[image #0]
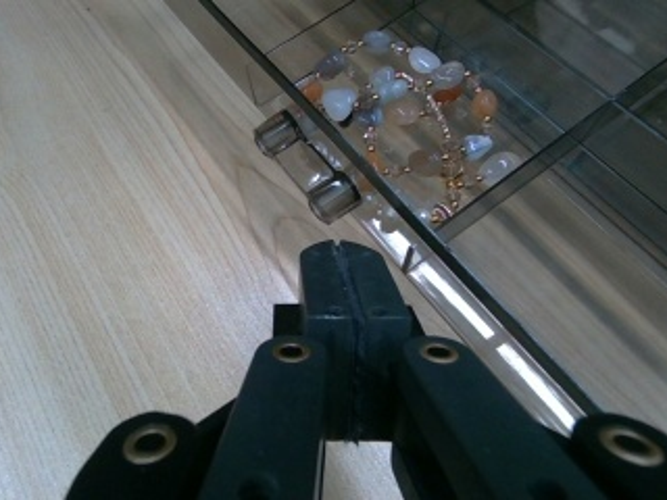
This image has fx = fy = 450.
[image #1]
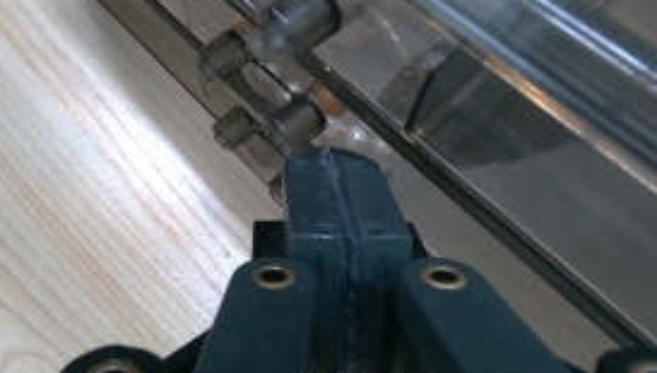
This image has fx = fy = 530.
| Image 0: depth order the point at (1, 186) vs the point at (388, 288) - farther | the point at (1, 186) |
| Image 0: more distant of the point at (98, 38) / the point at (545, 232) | the point at (98, 38) |
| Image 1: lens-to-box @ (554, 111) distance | 60 millimetres |
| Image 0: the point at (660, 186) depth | 173 millimetres |
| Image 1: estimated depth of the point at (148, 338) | 149 millimetres |
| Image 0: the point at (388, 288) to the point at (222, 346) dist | 72 millimetres |
